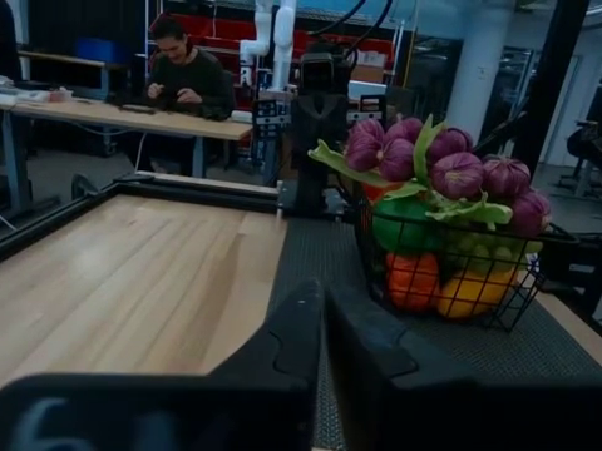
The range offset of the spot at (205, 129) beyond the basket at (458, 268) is 5.8 ft.
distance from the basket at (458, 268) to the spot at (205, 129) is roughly 6.5 ft
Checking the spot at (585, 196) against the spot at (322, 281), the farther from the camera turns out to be the spot at (585, 196).
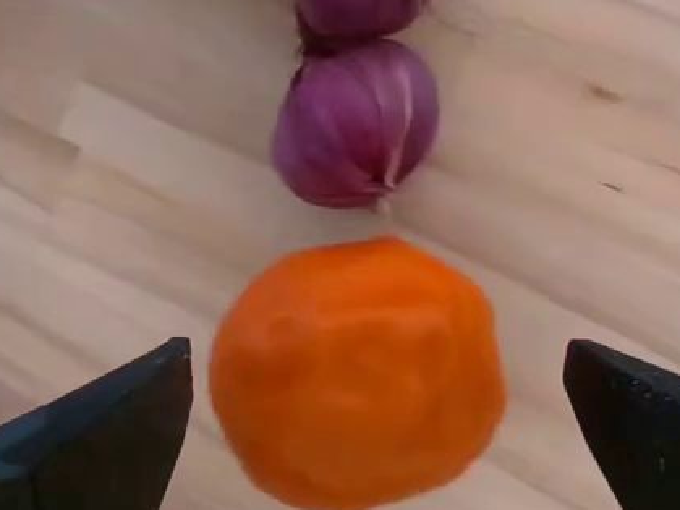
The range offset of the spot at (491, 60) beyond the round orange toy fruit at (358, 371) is 0.2 ft.
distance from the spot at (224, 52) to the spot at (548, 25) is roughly 0.4 ft
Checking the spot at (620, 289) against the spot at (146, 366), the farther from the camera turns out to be the spot at (620, 289).
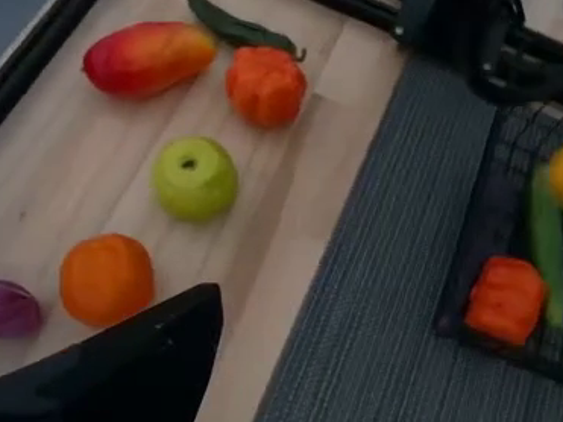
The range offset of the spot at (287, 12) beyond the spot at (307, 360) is 0.5 ft.
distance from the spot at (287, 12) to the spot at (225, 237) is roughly 0.9 ft
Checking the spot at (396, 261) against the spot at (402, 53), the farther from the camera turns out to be the spot at (402, 53).
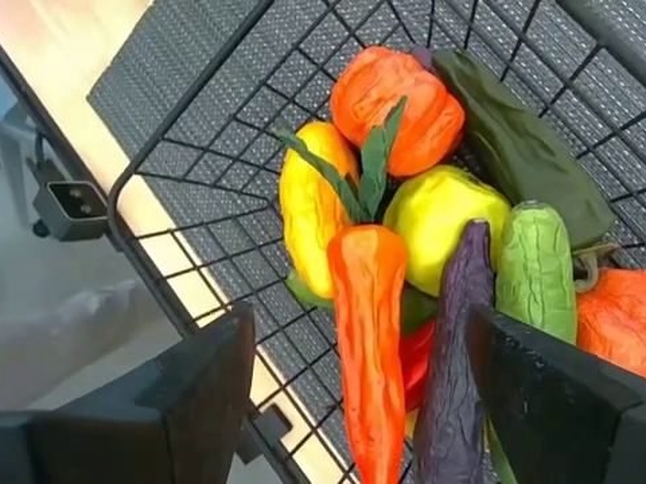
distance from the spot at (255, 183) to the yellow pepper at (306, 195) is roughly 0.3 ft
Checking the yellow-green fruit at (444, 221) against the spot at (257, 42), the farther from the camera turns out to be the spot at (257, 42).
